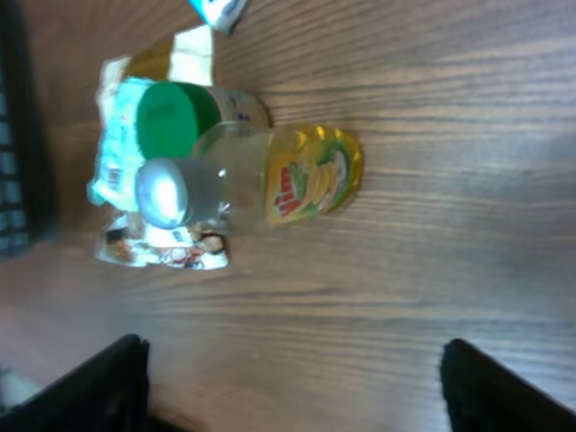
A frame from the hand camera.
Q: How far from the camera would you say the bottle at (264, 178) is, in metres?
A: roughly 0.194 metres
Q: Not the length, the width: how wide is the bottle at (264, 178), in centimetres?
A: roughly 5.5 centimetres
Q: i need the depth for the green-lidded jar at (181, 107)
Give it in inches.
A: roughly 10.1 inches
